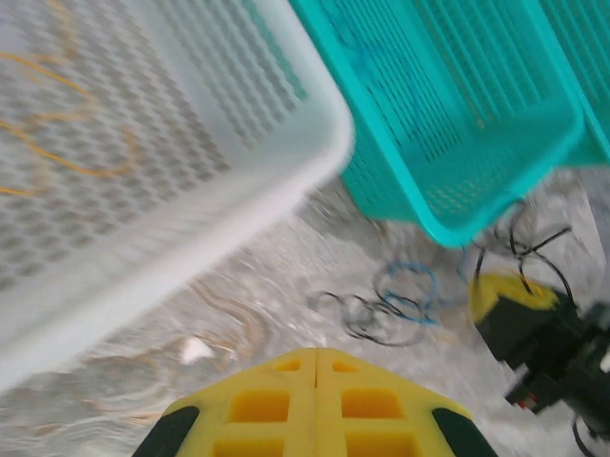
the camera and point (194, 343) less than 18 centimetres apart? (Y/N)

N

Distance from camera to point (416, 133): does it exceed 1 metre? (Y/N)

N

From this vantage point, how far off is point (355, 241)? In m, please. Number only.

0.346

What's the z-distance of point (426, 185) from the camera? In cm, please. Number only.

36.7

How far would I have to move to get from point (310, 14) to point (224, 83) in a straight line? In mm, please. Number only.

80

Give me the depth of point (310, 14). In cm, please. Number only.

23.2

